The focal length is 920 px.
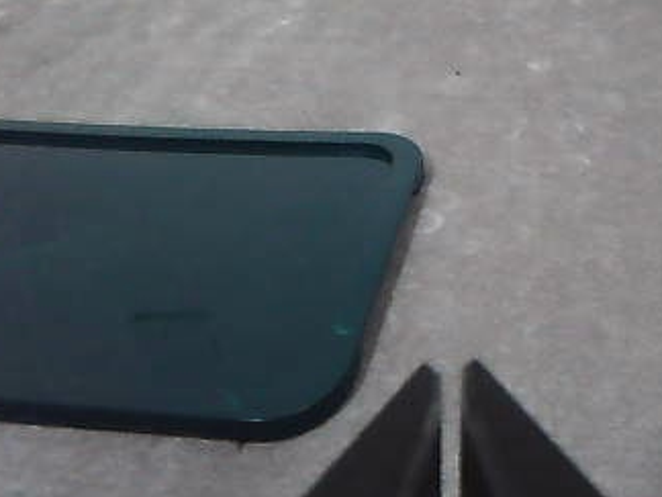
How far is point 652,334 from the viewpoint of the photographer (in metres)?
0.29

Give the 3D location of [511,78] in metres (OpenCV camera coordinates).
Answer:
(0.087, -0.082, 0.433)

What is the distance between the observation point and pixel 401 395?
0.11 metres

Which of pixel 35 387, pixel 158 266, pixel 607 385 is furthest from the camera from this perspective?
pixel 158 266

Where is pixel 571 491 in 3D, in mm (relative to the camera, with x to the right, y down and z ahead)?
(23, 23, 87)

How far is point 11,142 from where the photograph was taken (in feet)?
1.44

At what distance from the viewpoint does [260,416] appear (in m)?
0.28

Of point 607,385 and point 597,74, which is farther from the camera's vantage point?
point 597,74

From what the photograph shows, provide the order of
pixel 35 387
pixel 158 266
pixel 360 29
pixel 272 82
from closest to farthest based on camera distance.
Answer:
pixel 35 387
pixel 158 266
pixel 272 82
pixel 360 29

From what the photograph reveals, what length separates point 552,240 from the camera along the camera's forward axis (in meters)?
0.33

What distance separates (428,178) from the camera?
0.38 metres

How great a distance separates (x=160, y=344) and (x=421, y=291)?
8.8 cm

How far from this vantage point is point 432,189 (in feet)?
1.21

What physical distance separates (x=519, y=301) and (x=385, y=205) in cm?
7.1

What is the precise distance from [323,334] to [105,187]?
0.464 feet

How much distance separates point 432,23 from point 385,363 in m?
0.26

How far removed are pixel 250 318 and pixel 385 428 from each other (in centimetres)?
21.7

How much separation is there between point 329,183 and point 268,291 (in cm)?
6.7

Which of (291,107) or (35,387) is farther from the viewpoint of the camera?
(291,107)

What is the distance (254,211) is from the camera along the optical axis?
0.37 metres

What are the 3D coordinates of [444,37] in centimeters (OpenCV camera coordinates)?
(5.9, -11.1, 47.7)

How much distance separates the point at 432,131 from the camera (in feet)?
1.33
